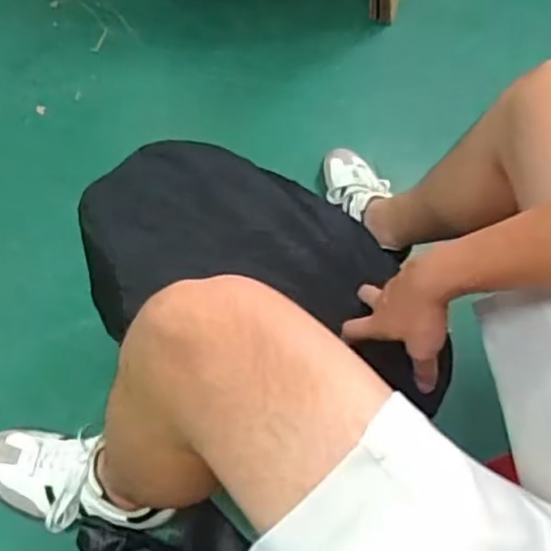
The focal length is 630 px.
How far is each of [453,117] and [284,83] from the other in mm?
365

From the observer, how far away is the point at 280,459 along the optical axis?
406 millimetres

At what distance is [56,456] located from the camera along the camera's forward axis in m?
0.824

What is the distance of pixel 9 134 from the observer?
114.9 cm

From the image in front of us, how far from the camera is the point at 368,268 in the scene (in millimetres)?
782

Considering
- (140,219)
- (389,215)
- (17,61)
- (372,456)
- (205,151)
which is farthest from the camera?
(17,61)

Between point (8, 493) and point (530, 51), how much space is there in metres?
1.311

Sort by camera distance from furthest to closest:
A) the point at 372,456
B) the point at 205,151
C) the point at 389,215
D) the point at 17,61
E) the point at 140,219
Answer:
the point at 17,61
the point at 389,215
the point at 205,151
the point at 140,219
the point at 372,456

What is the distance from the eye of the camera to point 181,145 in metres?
0.820

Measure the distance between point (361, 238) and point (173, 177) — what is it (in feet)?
0.813

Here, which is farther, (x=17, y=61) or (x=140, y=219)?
(x=17, y=61)

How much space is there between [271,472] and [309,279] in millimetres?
377

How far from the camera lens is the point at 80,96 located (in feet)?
3.911

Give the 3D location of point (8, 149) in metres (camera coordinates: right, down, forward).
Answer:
(-0.506, -0.238, 1.139)

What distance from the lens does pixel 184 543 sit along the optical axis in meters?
0.820

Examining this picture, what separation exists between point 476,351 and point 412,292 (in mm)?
235

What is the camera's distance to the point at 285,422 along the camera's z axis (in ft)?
1.340

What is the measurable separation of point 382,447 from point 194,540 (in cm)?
49.8

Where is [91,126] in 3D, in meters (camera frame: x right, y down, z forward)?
(-0.361, -0.293, 1.194)

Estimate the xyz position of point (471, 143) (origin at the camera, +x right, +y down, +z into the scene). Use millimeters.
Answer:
(210, -144, 690)

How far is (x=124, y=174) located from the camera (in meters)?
0.777

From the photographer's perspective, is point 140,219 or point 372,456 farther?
point 140,219

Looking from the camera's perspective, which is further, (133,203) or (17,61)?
(17,61)
